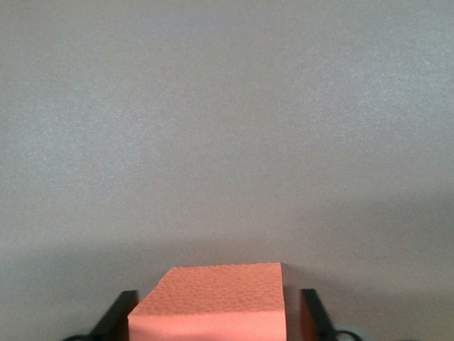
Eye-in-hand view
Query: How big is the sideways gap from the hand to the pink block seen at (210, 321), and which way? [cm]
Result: 0.1 centimeters to the left.
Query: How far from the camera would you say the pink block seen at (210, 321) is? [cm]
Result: Approximately 12.1 centimeters.
